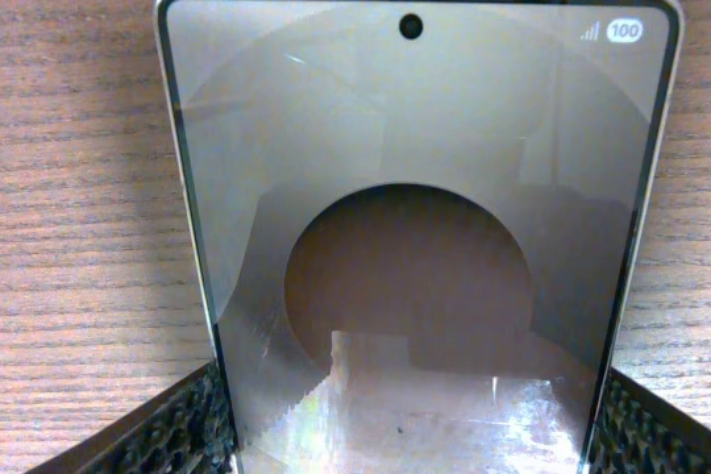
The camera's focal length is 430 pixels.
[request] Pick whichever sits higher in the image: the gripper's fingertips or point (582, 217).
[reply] point (582, 217)
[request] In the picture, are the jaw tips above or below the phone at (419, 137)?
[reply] below
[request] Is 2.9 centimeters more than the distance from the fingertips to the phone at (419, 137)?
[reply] no
